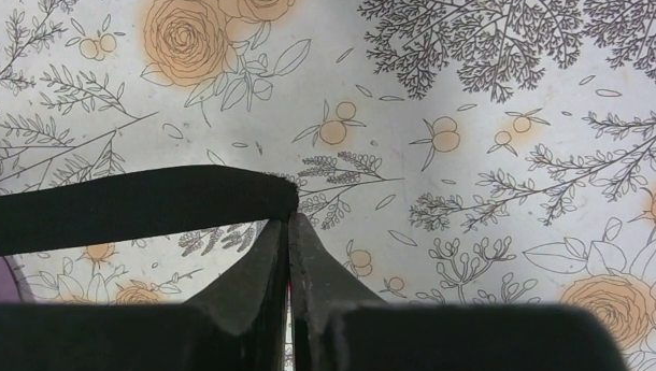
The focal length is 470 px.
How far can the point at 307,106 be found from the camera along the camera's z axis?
7.92 inches

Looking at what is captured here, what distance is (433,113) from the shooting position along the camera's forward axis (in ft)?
0.645

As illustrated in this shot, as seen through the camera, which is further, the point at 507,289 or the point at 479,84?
the point at 507,289

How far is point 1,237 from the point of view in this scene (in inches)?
7.37

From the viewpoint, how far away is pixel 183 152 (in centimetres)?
21.3

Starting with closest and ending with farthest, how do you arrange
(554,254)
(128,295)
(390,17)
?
(390,17), (554,254), (128,295)

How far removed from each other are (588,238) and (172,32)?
19.9 cm

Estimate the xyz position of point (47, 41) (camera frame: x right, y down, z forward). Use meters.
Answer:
(-0.131, -0.067, 0.205)

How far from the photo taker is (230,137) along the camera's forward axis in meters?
0.209

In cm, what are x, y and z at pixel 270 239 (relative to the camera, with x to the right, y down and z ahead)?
(-1.5, 1.4, 11.8)

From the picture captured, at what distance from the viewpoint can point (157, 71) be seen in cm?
20.3

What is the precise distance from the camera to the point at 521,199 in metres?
0.203

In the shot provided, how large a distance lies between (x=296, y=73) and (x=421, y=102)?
0.177ft

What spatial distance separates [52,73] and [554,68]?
0.725 feet

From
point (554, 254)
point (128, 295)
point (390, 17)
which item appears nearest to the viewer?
point (390, 17)

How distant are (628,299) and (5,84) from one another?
302 millimetres

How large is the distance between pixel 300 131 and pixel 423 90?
0.179 feet

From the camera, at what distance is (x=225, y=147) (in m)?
0.210

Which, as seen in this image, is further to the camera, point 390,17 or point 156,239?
point 156,239

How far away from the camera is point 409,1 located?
0.607ft

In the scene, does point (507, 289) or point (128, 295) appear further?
point (128, 295)

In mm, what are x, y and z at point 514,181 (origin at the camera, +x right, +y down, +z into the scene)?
(78, -2, 201)

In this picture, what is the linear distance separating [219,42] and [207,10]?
0.048ft
